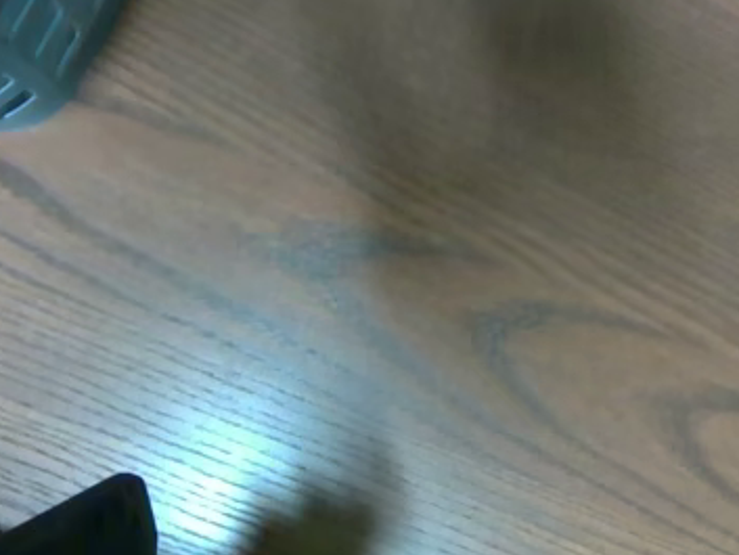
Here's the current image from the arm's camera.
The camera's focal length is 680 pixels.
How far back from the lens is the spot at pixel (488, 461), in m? About 0.335 m.
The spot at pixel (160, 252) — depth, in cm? About 33.8 cm.
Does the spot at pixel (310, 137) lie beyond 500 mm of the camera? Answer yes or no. No.
